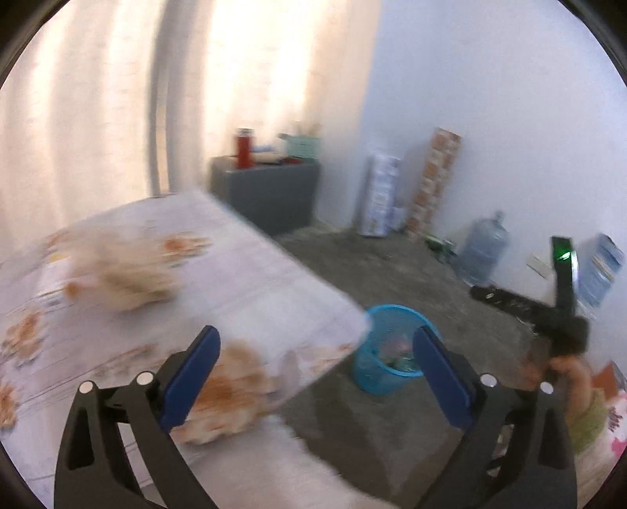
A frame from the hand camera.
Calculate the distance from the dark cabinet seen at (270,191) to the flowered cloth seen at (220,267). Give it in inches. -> 34.9
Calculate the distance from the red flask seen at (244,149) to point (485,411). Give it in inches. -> 45.5
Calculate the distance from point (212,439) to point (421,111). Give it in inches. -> 72.9
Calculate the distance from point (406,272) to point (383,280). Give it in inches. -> 7.2
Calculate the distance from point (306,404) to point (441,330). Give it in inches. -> 26.2
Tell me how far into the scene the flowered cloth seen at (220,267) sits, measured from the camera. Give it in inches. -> 13.1
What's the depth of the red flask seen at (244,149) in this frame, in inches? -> 38.8
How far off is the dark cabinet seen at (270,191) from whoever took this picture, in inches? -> 44.9
